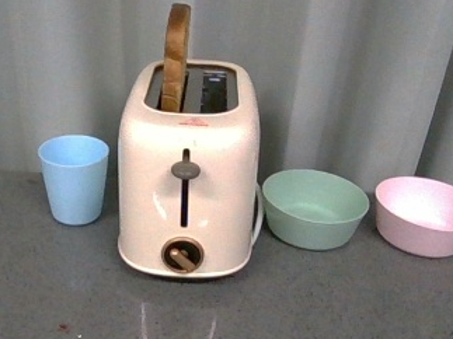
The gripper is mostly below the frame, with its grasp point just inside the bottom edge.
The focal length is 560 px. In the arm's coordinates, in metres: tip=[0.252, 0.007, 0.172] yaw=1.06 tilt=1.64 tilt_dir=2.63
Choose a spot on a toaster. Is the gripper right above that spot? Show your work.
Toaster: pixel (188, 173)
Where the gripper would land: below the image
Offset right in the image: about 0.009 m
Offset up in the image: about 0.340 m
Image right, in the arm's axes = (cos(yaw), sin(yaw)) = (cos(1.06), sin(1.06)) = (0.489, 0.872)
Image up, in the arm's axes = (-sin(yaw), cos(yaw)) = (-0.872, 0.489)
Move = offset right * image right + offset up * image up = 0.009 * (0.489, 0.872) + 0.340 * (-0.872, 0.489) = (-0.292, 0.174) m
Target = tip + move = (0.252, 0.007) + (-0.292, 0.174) = (-0.040, 0.181) m
Distance to move = sqrt((-0.292)^2 + 0.174^2) = 0.340 m
Lined up (within 0.02 m)? 0.340 >= 0.02, so no
